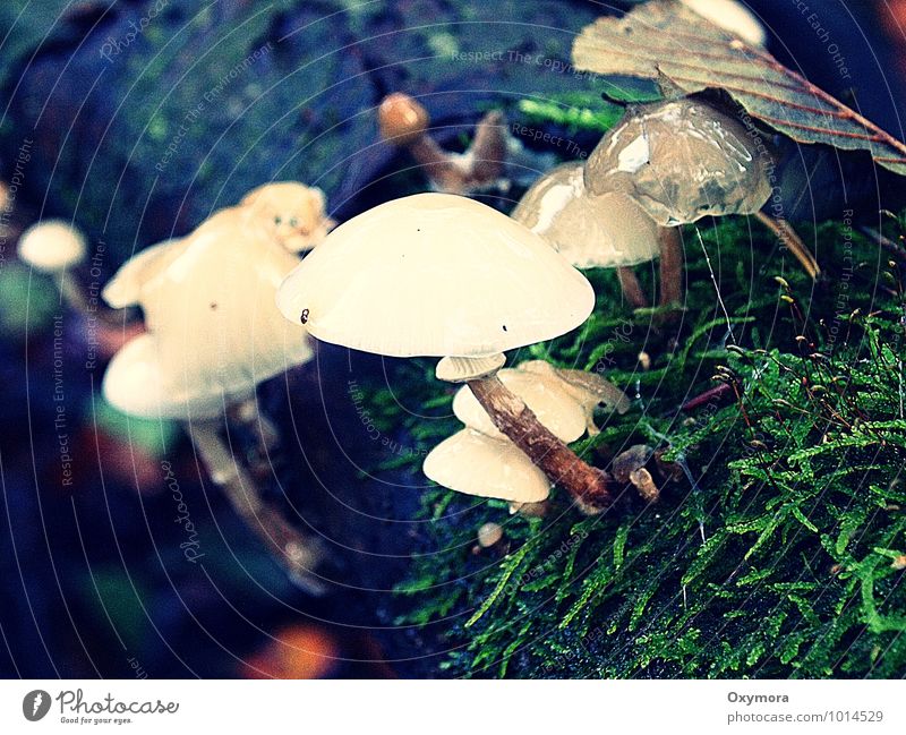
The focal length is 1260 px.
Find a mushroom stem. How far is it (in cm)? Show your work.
Position in the image: (256, 506)
Endpoints: (190, 422), (322, 592)
Size in the image = √((322 - 190)² + (592 - 422)²) = 215 px
True size ≈ 4.2 cm
Distance from the camera = focal length · true size / size in the image = 1260 · 4.2 / 215 = 24.6 cm
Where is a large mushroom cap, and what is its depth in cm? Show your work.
Position in the image: (436, 282)
Endpoints: (287, 280), (590, 284)
Size in the image = √((590 - 287)² + (284 - 280)²) = 303 px
True size ≈ 4.5 cm
Distance from the camera = focal length · true size / size in the image = 1260 · 4.5 / 303 = 18.7 cm
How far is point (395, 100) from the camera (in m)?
0.26
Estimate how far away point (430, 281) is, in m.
0.19
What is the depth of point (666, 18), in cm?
23.5
